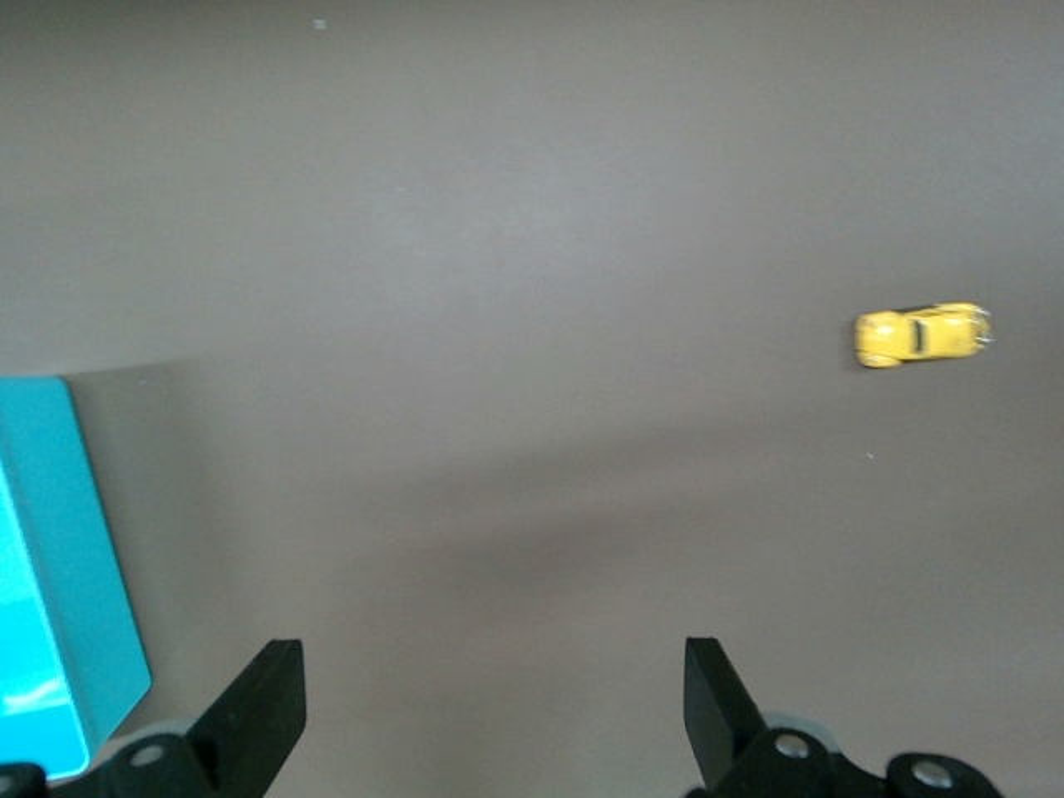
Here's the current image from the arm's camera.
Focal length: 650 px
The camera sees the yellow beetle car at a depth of 0.539 m.
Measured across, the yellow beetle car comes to 0.044 m.
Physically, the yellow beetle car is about 0.124 m in length.
